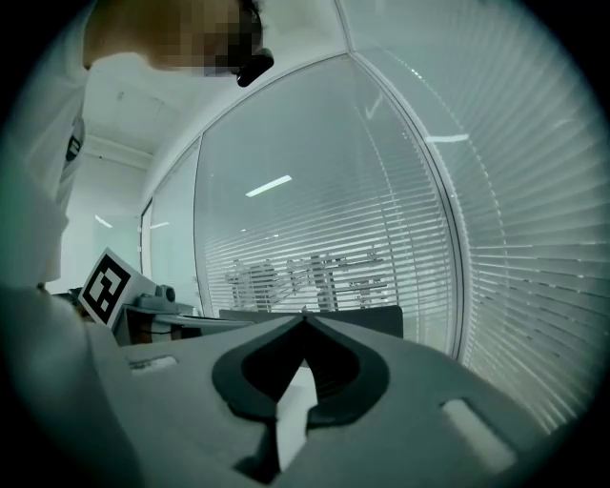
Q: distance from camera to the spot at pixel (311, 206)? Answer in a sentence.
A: The spot at pixel (311, 206) appears at a camera distance of 516 millimeters.
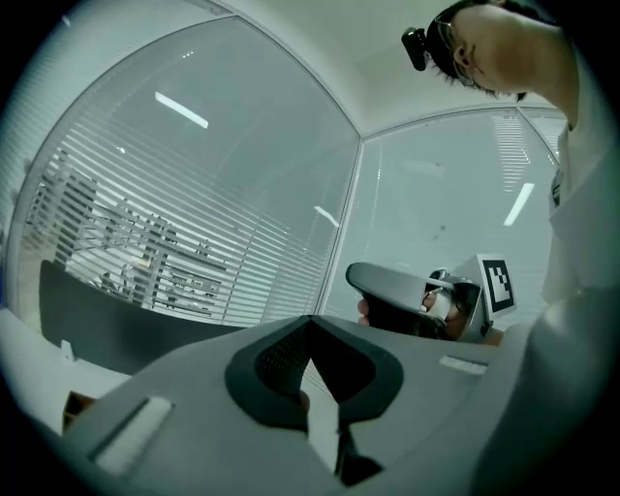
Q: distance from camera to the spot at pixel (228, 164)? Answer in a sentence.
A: The spot at pixel (228, 164) appears at a camera distance of 389 millimeters.
